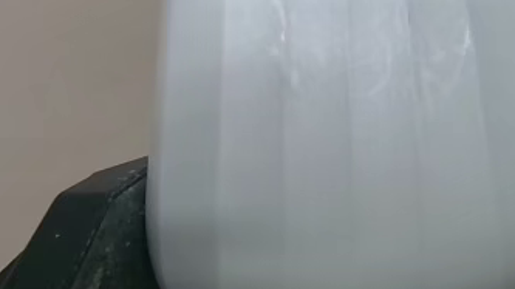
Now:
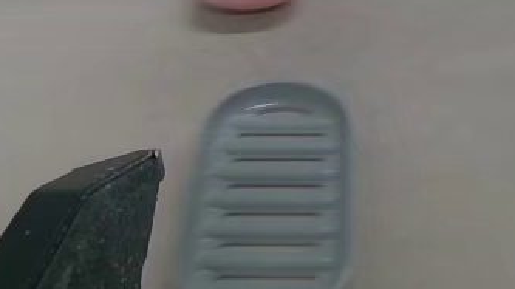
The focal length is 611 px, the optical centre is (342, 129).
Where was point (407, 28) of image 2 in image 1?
out of view
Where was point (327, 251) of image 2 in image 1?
out of view
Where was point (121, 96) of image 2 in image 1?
hidden
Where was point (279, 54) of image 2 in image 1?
out of view
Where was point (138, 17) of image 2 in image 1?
out of view
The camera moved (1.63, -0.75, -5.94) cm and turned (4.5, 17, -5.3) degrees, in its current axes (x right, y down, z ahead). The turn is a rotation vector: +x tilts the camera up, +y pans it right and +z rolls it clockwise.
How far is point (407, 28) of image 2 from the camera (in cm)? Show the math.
In image 1: out of view, so can't triangulate
Estimated depth ≈ 26.8 cm
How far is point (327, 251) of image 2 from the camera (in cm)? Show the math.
In image 1: out of view, so can't triangulate
Estimated depth ≈ 19.5 cm
